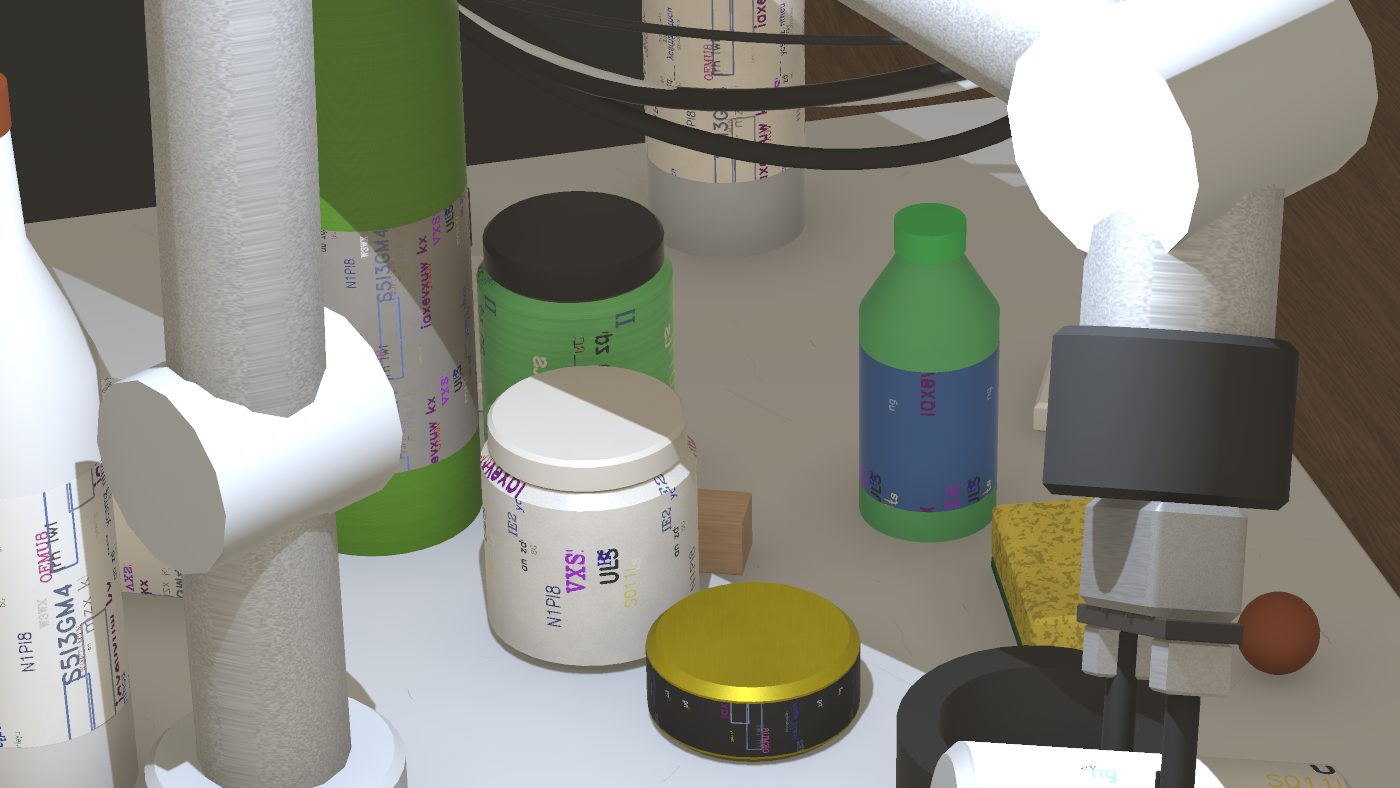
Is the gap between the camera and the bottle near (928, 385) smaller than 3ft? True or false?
False.
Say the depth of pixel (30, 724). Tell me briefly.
About 5.6ft from the camera.
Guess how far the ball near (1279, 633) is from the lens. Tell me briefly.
5.8ft from the camera.
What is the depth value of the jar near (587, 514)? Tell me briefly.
5.8ft or so.
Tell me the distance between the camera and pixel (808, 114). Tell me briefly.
12.4ft from the camera.
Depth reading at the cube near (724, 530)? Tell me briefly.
6.1ft.
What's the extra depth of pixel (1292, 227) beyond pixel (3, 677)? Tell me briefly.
About 6.2ft.
